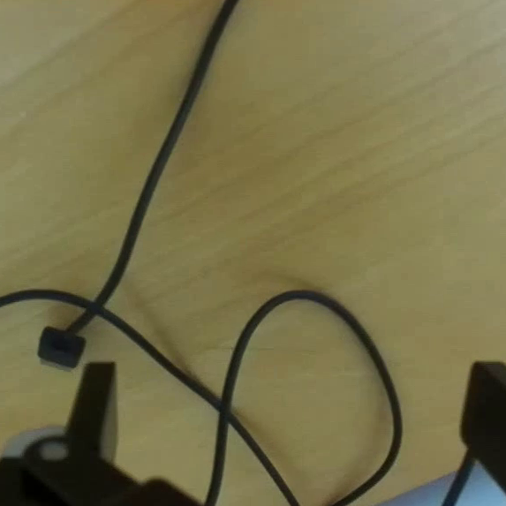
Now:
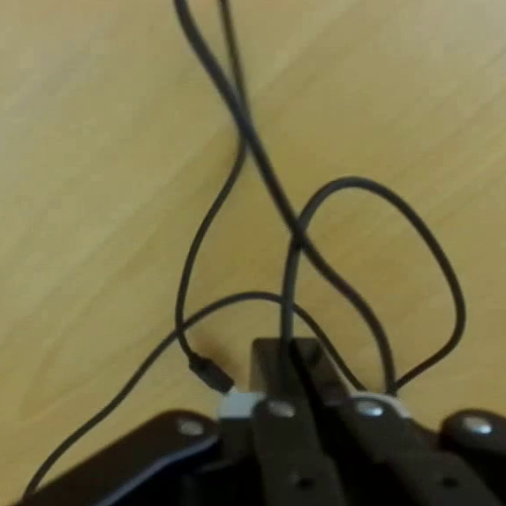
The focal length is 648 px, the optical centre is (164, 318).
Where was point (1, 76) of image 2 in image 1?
out of view
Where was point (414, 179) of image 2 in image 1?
[366, 131]
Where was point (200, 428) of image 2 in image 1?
on the gripper
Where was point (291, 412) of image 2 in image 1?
on the gripper
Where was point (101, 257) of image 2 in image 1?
out of view
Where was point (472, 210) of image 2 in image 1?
[422, 186]
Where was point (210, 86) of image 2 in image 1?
out of view
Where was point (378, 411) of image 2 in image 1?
on the gripper
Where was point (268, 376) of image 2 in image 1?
on the gripper
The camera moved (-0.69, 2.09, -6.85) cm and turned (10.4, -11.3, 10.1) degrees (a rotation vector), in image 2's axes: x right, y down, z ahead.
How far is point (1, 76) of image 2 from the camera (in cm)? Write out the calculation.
In image 1: out of view, so can't triangulate
Depth by eye ≈ 26.9 cm
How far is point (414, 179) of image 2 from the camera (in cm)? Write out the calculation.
In image 1: (366, 131)
Lens distortion: small
Corrected for the turn = (366, 131) rotated by (-10.4, 11.3, -10.1) degrees = (477, 199)
Parallax in x = 477 − 414 = 63 px
Pixels from centre = 477 − 164 = 313 px
Depth = (focal length × move right − pixels from centre × move ahead) / parallax = (648 × (-0.69) − 313 × (-6.85)) / 63 = (-447.12 − (-2144.05)) / 63 = 1696.93 / 63 = 26.9 cm
